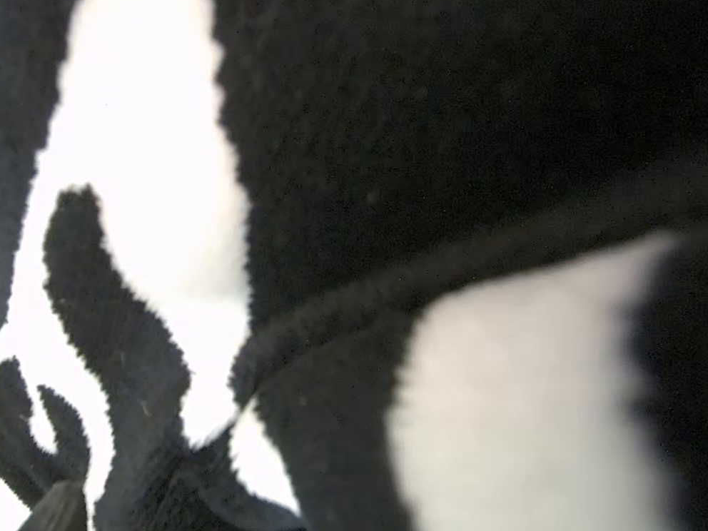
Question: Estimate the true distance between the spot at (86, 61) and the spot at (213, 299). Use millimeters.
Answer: about 40 mm

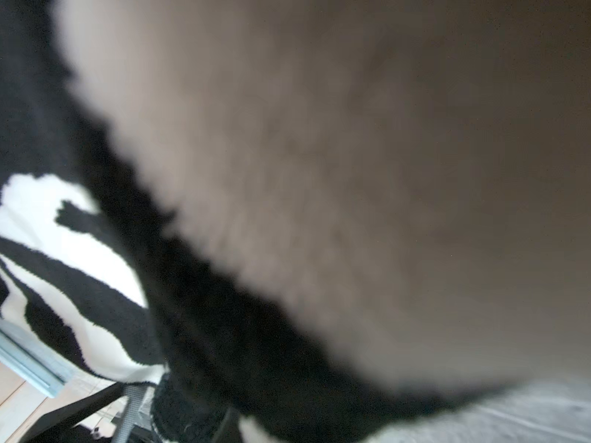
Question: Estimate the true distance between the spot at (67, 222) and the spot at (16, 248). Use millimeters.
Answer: about 64 mm

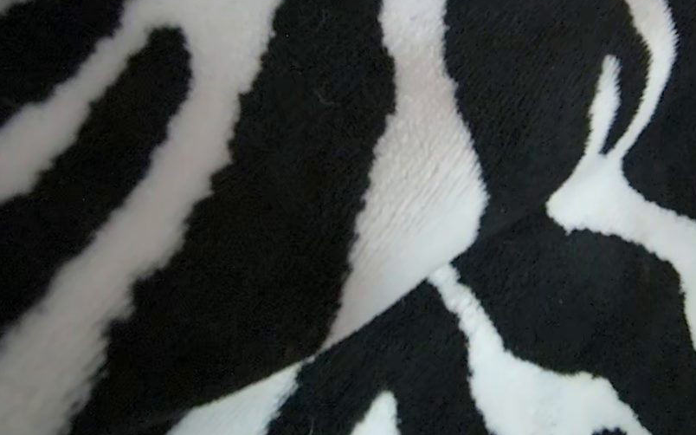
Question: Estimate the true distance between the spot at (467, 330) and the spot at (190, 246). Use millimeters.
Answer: about 79 mm

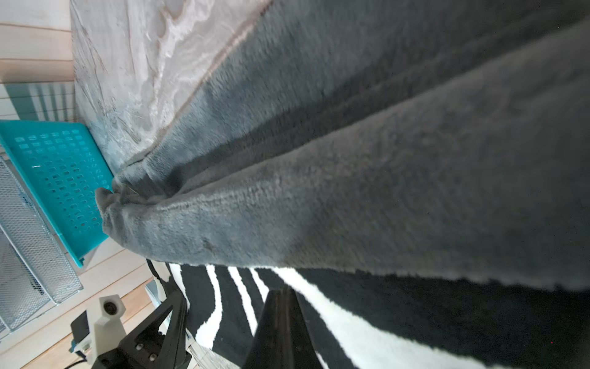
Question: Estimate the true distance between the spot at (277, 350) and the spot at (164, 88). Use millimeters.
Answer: about 169 mm

